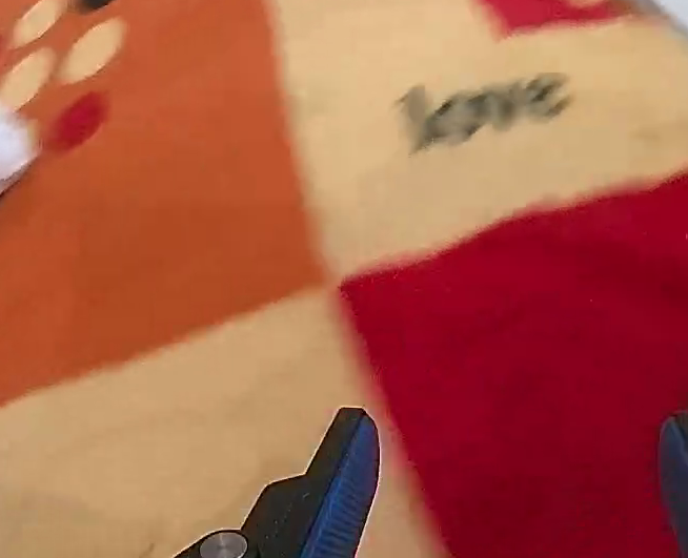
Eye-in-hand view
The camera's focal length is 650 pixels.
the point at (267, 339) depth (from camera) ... 18.8 cm.
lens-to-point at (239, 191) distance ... 21.7 cm.
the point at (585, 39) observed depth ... 22.2 cm.
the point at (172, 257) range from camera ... 21.0 cm.
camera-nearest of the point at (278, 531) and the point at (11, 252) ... The point at (278, 531).
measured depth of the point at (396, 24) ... 24.3 cm.
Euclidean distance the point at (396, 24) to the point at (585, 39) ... 7.4 cm.
